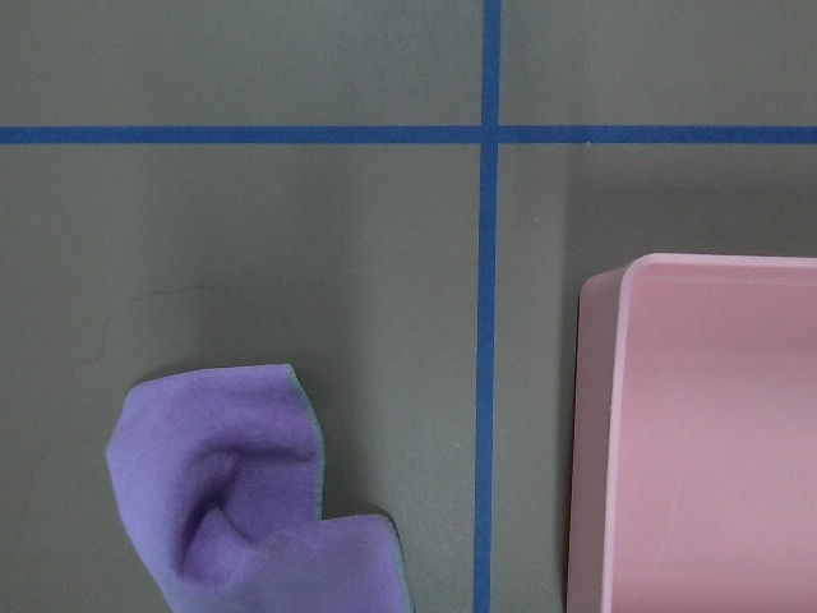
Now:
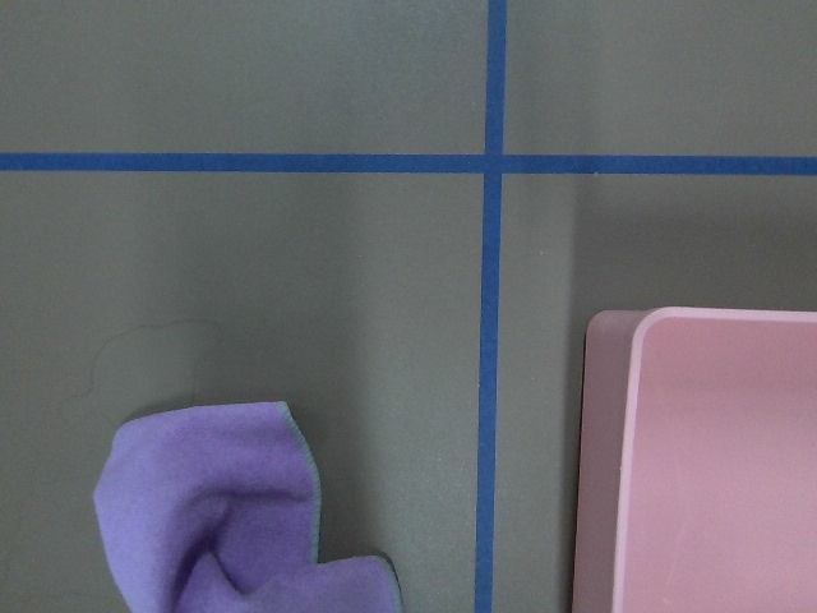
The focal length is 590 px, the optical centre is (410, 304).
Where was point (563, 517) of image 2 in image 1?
[559, 476]
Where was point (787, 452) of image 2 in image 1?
[775, 412]
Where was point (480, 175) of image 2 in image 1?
[477, 145]
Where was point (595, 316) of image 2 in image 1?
[588, 279]
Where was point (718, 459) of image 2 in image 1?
[708, 418]
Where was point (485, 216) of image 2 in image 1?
[482, 185]
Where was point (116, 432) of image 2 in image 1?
[127, 394]
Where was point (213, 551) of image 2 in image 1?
[221, 507]
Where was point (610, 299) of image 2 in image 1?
[603, 264]
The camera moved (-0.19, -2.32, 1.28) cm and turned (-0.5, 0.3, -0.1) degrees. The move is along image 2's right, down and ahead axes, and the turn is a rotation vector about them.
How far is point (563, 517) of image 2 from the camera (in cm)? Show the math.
In image 1: (559, 476)
Lens distortion: small
Without the rotation = (559, 476) rotated by (0.5, -0.3, 0.1) degrees = (555, 470)
Disparity in y = 470 - 517 = -47 px
Pixels from centre = 470 - 304 = 166 px
Depth = (focal length * move down - pixels from centre * move ahead) / disparity = (590 * (-2.32) - 166 * 1.28) / (-47) = (-1368.8 - 212.48) / (-47) = -1581.28 / (-47) = 33.6 cm
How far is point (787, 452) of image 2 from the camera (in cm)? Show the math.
In image 1: (775, 412)
Lens distortion: small
Without the rotation = (775, 412) rotated by (0.5, -0.3, 0.1) degrees = (770, 407)
Disparity in y = 407 - 452 = -45 px
Pixels from centre = 407 - 304 = 103 px
Depth = (focal length * move down - pixels from centre * move ahead) / disparity = (590 * (-2.32) - 103 * 1.28) / (-45) = (-1368.8 - 131.84) / (-45) = -1500.64 / (-45) = 33.3 cm
